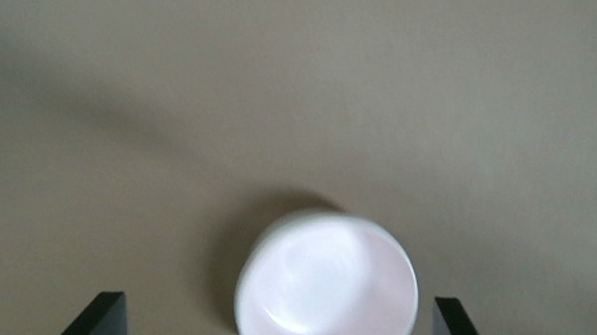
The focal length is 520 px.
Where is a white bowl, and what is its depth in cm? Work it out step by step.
Location: (327, 288)
Edges: (242, 274), (410, 330)
Apparent span = sqrt((410 - 242)^2 + (330 - 274)^2) = 177 px
Real span: about 11.9 cm
Depth = focal length * real span / apparent span = 520 * 11.9 / 177 = 35.0 cm
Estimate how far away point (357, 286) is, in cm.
35.6
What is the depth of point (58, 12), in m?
0.312
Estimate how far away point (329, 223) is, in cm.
34.0
